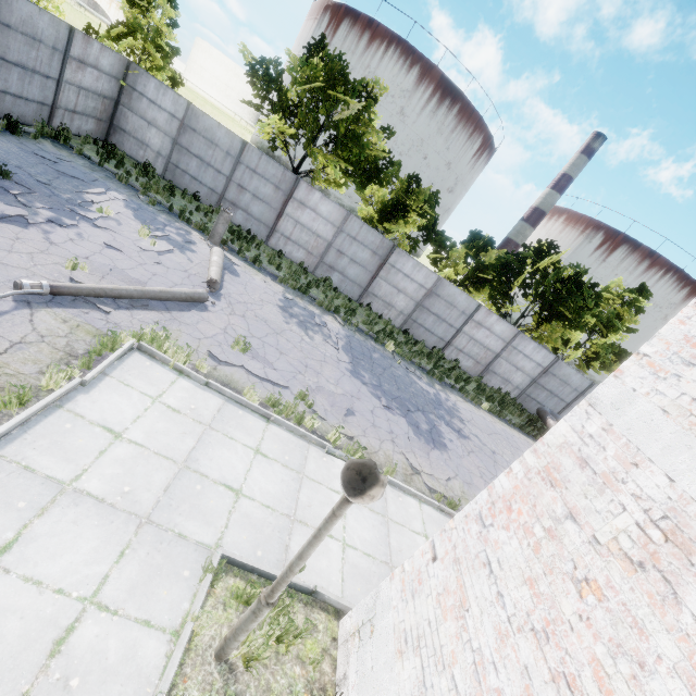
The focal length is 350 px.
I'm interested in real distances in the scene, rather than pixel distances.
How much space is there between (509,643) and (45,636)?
4143 mm

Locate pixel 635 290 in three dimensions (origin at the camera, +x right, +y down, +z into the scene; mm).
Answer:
(19799, -3930, 23953)

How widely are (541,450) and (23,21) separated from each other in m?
18.1

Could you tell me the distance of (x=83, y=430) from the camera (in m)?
5.00

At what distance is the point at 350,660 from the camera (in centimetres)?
425

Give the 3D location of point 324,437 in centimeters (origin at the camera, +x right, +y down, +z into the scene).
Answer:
(-53, 205, 795)

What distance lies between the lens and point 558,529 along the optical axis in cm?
289

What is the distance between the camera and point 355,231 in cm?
1798

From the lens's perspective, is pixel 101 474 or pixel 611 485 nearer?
pixel 611 485

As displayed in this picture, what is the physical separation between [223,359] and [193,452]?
9.22 ft

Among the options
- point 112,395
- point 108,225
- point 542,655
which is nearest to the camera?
point 542,655

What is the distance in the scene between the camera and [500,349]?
66.6 feet

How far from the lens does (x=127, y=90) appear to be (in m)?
15.9

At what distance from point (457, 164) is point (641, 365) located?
87.8 m

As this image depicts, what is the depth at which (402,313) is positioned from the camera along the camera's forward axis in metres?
19.6

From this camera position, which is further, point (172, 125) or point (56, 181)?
point (172, 125)

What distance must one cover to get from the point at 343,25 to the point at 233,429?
287 ft

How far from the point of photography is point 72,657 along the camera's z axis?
3.24 metres

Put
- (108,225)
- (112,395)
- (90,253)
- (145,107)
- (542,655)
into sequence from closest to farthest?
1. (542,655)
2. (112,395)
3. (90,253)
4. (108,225)
5. (145,107)

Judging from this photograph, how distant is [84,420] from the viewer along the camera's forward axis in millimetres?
5121

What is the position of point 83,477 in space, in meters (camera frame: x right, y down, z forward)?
(-3.42, 1.68, 4.50)

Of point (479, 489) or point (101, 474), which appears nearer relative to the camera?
point (101, 474)

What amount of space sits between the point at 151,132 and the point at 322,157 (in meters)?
8.13
